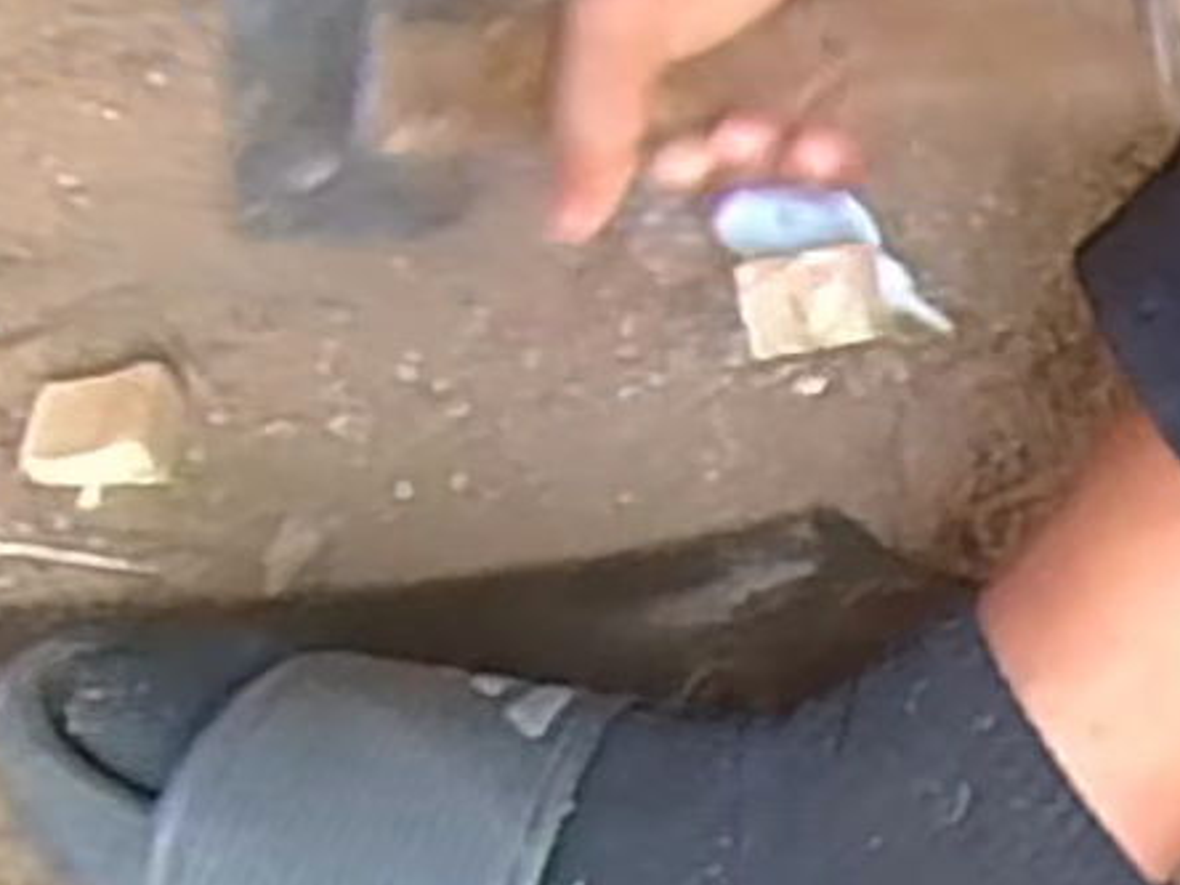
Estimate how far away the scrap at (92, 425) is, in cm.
60.2
